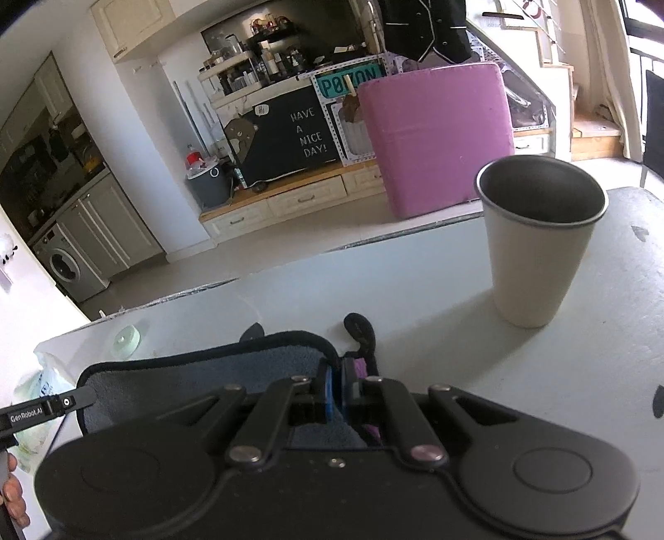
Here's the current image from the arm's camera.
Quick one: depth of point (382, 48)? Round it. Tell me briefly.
4 feet or so.
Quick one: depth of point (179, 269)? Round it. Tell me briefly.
7 feet or so.
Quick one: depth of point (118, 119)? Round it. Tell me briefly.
4 feet or so.
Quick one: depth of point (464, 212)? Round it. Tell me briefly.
5 feet or so.
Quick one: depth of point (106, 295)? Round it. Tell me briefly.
7 feet or so.
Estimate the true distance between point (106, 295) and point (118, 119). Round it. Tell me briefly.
approx 5 feet
